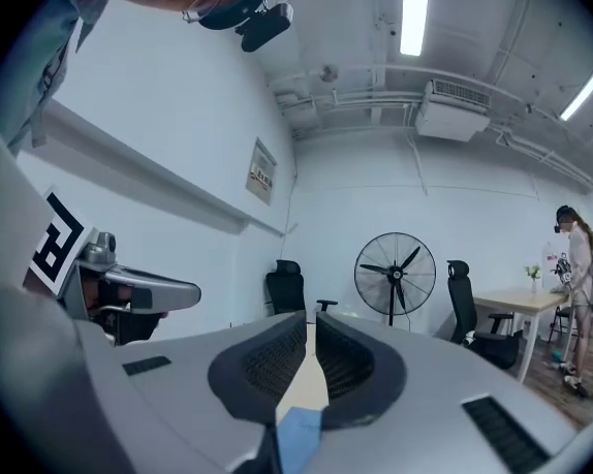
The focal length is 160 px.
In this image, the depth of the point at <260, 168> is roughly 59.3 in.
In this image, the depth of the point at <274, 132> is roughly 64.7 in.
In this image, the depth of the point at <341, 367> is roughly 3.0 in.
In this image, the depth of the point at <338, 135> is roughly 83.9 in.
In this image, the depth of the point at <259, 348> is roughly 2.5 in.
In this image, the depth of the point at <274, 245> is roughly 72.1 in.
